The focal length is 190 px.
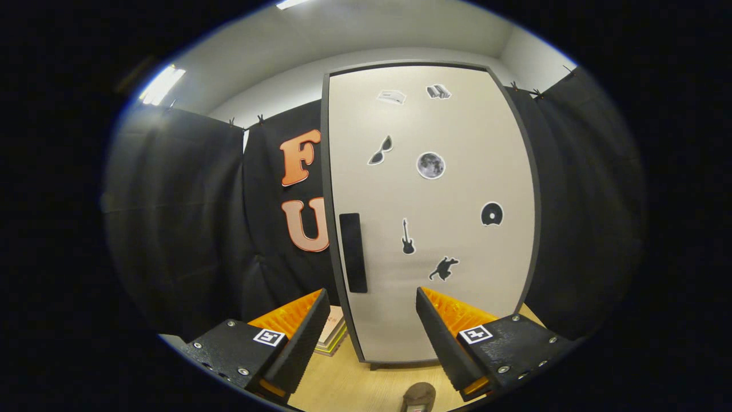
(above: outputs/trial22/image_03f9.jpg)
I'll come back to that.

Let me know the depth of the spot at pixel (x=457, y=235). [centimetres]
About 29.0 cm
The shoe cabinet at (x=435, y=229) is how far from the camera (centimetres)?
About 29.6 cm
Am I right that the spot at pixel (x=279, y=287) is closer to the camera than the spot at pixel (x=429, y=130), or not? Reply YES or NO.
NO
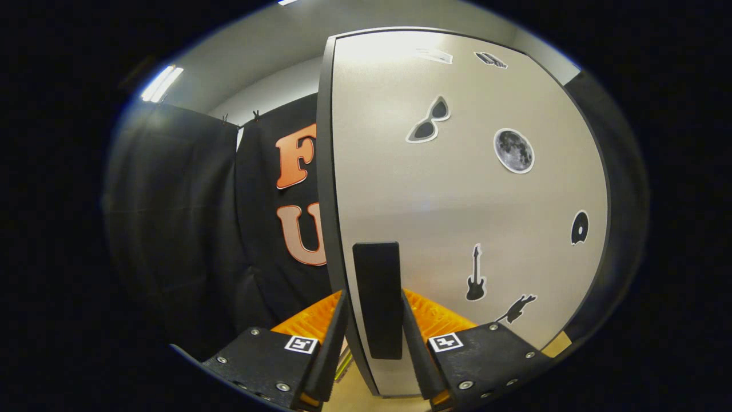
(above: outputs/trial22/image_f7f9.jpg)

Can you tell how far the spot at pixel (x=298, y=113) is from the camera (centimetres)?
About 77.2 cm
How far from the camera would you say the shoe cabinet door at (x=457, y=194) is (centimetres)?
About 13.9 cm
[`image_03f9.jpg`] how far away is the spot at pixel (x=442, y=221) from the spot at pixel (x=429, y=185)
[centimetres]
About 7.2 cm
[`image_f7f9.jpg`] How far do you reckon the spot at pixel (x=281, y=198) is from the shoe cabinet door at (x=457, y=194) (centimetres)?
About 82.2 cm
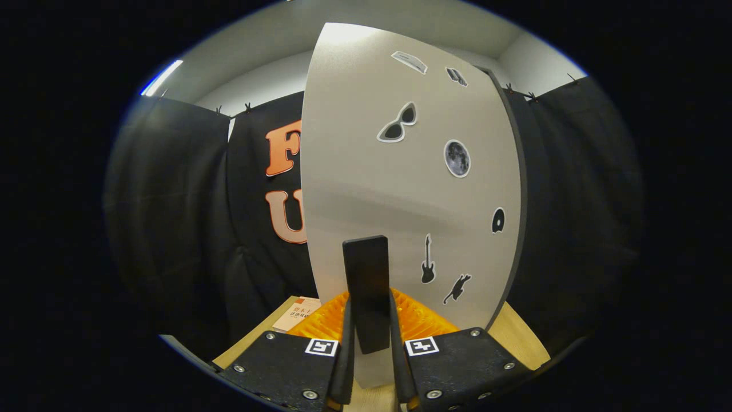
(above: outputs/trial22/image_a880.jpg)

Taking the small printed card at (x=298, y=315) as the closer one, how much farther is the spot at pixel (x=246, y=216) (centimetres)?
About 31.6 cm
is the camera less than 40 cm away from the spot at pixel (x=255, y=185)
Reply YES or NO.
NO
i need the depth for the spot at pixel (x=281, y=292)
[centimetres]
About 88.4 cm
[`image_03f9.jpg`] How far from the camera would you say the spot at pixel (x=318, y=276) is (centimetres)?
About 91.2 cm
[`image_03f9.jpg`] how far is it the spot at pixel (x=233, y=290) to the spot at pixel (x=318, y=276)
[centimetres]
About 54.9 cm
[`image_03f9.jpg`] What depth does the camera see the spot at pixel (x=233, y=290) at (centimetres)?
About 77.1 cm
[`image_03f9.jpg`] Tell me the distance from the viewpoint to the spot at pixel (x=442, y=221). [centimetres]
About 29.4 cm
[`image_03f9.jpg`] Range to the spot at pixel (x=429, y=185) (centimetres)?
About 29.5 cm
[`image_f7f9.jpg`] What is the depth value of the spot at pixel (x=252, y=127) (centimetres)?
About 83.9 cm
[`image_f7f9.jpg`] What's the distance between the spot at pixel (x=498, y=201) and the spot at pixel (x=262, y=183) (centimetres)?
About 96.0 cm
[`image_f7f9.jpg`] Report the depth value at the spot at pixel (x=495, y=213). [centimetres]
About 13.6 cm
